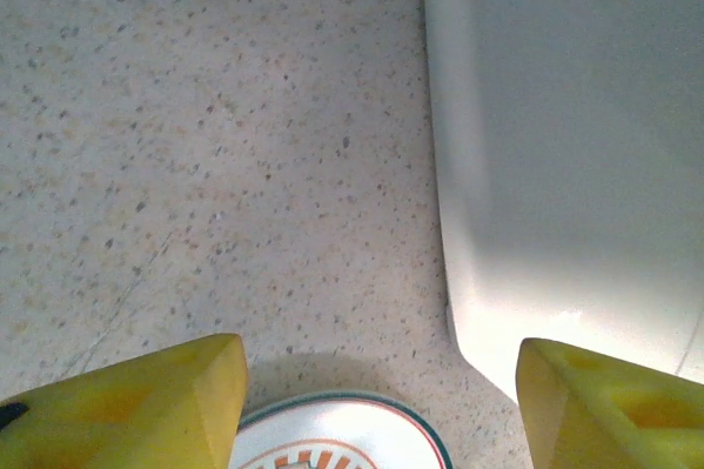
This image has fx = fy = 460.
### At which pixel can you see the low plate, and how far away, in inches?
(337, 443), 9.3 inches

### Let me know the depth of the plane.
No plane visible.

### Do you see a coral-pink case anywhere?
No.

